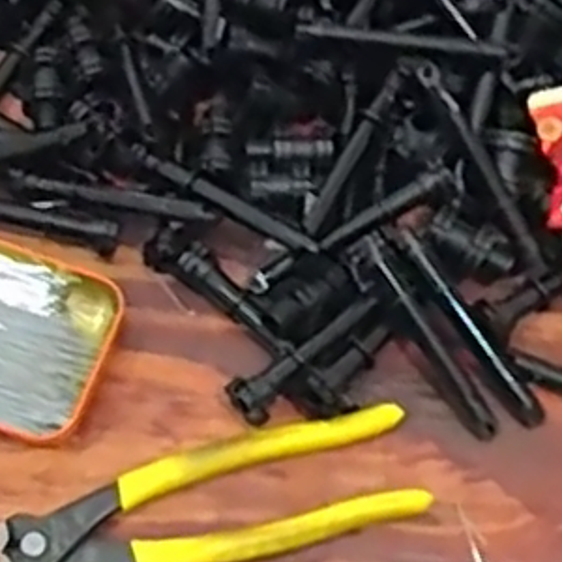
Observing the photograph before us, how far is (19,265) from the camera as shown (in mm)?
485

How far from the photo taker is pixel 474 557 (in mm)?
440

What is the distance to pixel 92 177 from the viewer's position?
0.498 meters

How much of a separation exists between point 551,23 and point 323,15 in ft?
0.333

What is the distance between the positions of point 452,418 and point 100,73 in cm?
22.2

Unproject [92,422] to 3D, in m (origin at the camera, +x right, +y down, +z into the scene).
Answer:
(-0.078, 0.059, 0.458)

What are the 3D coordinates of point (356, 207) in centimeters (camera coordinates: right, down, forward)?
(3.2, -3.2, 49.5)

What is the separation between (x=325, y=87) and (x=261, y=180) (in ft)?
0.173

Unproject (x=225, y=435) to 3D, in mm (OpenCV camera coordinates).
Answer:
(-23, 63, 457)

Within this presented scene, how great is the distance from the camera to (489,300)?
1.578 feet

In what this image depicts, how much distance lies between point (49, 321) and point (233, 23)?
6.10 inches

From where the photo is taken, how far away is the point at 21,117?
0.533 metres

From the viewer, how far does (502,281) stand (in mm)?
487

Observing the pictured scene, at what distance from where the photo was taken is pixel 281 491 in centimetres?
45.4

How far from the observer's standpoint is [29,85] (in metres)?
0.519

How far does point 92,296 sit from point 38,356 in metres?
0.035

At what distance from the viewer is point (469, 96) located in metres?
0.506
